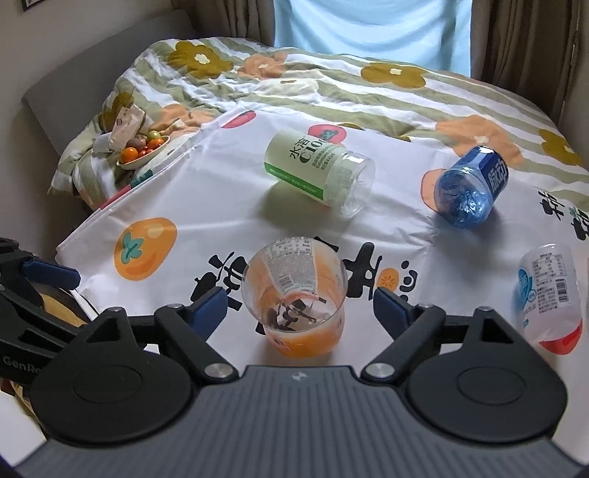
**Question:** To list the green bottle at (316, 172) ahead of the blue bottle at (469, 185) when naming things across the image from one edge to the other, which edge, left or right, do you begin at?
a) left b) right
**Answer:** a

**Question:** Which of the green bottle at (316, 172) or the blue bottle at (469, 185) would come nearer the other if slid rightward in the camera's view?
a) the green bottle b) the blue bottle
**Answer:** a

